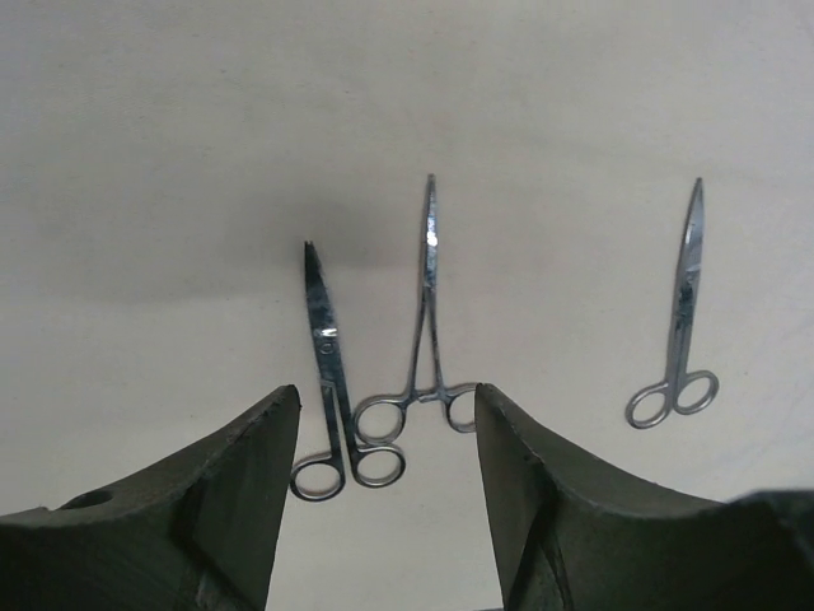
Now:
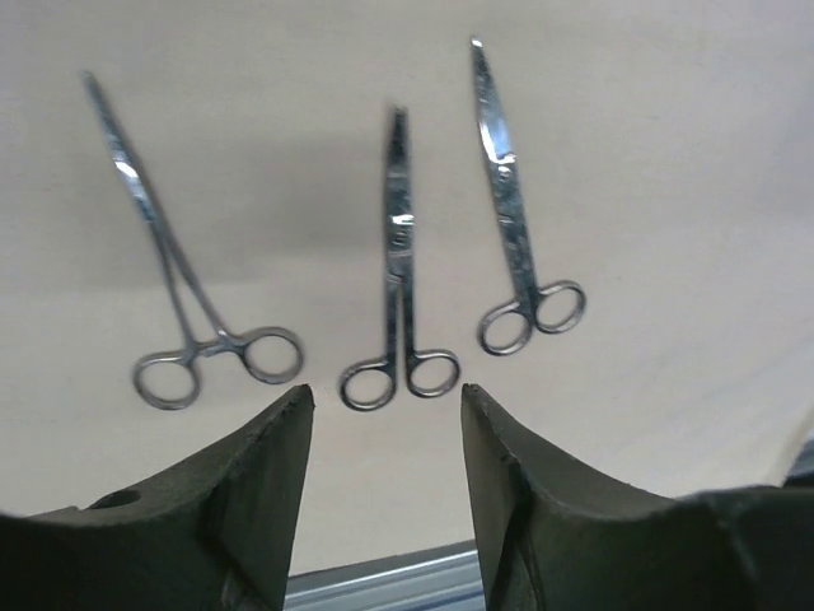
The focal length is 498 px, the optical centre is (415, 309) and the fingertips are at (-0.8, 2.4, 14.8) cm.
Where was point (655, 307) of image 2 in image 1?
[769, 401]
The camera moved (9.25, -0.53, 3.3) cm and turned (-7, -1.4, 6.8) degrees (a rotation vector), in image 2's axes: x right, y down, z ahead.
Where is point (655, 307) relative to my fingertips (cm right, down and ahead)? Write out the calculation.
Match in image 1: (769, 401)
Lens distortion: small
Corrected for the turn = (769, 401) rotated by (7, 1.4, -6.8) degrees = (789, 297)
Parallax in x = 789 - 655 = 134 px
Pixels from centre = 789 - 415 = 374 px
Depth = (focal length × move right - pixels from centre × move ahead) / parallax = (498 × 9.25 - 374 × 3.3) / 134 = (4606.5 - 1234.2) / 134 = 3372.3 / 134 = 25.2 cm
Right of the camera ≈ 12.3 cm
Down from the camera ≈ -0.1 cm
From the fingertips = (right, down, depth) - fingertips = (12.3, -0.1, 25.2) - (-0.8, 2.4, 14.8) = (13.1, -2.5, 10.4) cm
Would closing now pinch that exact spot? no
